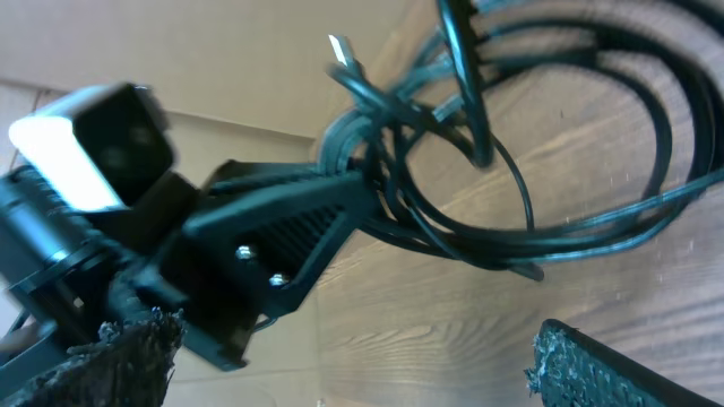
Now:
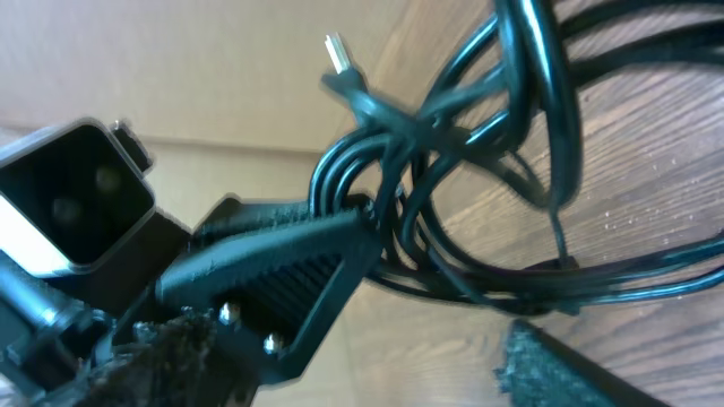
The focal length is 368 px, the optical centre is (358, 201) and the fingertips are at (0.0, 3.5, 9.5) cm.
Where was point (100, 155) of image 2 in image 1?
[133, 112]
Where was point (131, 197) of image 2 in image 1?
[155, 151]
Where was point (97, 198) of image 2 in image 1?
[135, 150]
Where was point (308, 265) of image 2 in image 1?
[314, 214]
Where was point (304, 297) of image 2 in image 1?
[308, 241]
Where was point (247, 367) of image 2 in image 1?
[254, 299]
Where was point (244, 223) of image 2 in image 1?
[258, 180]
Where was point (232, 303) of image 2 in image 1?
[247, 245]
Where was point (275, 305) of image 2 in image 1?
[283, 247]
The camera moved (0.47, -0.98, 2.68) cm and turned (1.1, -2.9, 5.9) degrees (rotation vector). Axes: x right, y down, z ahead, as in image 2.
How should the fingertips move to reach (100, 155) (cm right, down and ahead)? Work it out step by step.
Match in image 1: (133, 112)
Lens distortion: small
Without the rotation = (133, 112) rotated by (-1.1, 2.9, -5.9) degrees = (151, 144)
Parallax in x = 151 − 100 = 51 px
Pixels from centre = 151 − 358 = -207 px
Depth = (focal length × move right − pixels from centre × move ahead) ÷ parallax = (368 × 0.47 − (-207) × 2.68) ÷ 51 = (172.96 − (-554.76)) ÷ 51 = 727.72 ÷ 51 = 14.3 cm
Right of the camera ≈ -10.2 cm
Down from the camera ≈ -1.8 cm
From the fingertips = (right, down, depth) − fingertips = (-10.2, -1.8, 14.3) − (0.0, 3.5, 9.5) = (-10.2, -5.3, 4.8) cm
Is that point where the fingertips would close? no
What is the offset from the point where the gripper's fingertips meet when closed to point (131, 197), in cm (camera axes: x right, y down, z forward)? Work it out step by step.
Match in image 1: (155, 151)
Lens distortion: small
Without the rotation = (155, 151) rotated by (-1.1, 2.9, -5.9) degrees = (175, 179)
Parallax in x = 175 − 131 = 44 px
Pixels from centre = 175 − 358 = -183 px
Depth = (focal length × move right − pixels from centre × move ahead) ÷ parallax = (368 × 0.47 − (-183) × 2.68) ÷ 44 = (172.96 − (-490.44)) ÷ 44 = 663.4 ÷ 44 = 15.1 cm
Right of the camera = (x − centre x) × depth ÷ focal length = (131 − 358) × 15.1 ÷ 368 = -9.3 cm
Down from the camera = (y − centre y) × depth ÷ focal length = (197 − 201) × 15.1 ÷ 368 = -0.2 cm
From the fingertips = (right, down, depth) − fingertips = (-9.3, -0.2, 15.1) − (0.0, 3.5, 9.5) = (-9.3, -3.7, 5.6) cm
Is that point where the fingertips would close? no
